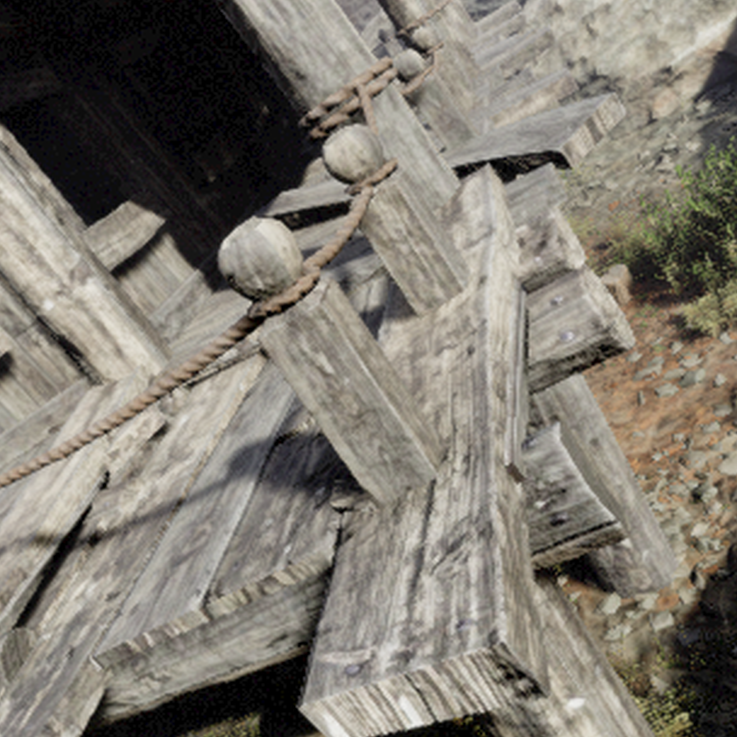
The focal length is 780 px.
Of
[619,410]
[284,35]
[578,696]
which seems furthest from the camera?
[619,410]

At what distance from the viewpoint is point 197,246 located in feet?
21.8

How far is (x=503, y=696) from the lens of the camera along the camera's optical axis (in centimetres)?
146

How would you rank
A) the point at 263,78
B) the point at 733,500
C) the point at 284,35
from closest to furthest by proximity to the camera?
1. the point at 284,35
2. the point at 733,500
3. the point at 263,78

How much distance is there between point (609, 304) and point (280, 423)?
1.34 meters

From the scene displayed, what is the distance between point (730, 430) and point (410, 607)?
15.0 feet

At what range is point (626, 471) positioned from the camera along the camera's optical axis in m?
4.66

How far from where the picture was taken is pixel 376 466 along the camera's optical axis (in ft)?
6.83

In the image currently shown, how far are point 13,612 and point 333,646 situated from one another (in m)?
1.91

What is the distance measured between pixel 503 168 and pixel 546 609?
320 centimetres

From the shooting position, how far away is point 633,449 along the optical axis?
6034 millimetres

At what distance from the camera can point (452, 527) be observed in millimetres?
1828

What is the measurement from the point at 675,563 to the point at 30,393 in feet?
13.6

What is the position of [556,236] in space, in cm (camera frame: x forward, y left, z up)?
(374, -76, 53)

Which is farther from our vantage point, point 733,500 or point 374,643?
point 733,500

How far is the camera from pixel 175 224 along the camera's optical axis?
21.4 ft

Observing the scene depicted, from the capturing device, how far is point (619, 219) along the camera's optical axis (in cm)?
882

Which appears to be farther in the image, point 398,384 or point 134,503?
point 134,503

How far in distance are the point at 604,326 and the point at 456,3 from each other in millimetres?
11678

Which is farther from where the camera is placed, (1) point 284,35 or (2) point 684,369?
(2) point 684,369

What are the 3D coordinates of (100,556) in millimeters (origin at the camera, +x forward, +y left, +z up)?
(3251, 1202, -847)

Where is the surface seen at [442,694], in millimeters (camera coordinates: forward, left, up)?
(1499, -140, -643)

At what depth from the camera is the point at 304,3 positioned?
12.9ft
